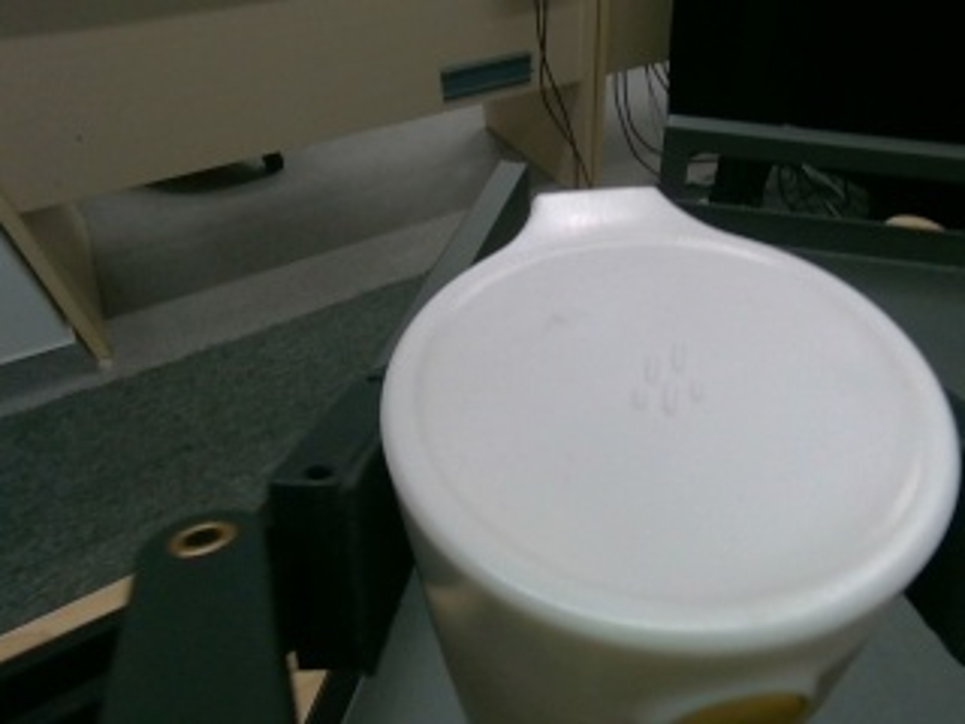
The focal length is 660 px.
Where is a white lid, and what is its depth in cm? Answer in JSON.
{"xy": [667, 408], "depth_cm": 7.7}
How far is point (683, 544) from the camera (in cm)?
6.5
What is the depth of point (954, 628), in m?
0.080
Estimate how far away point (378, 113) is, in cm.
139.5
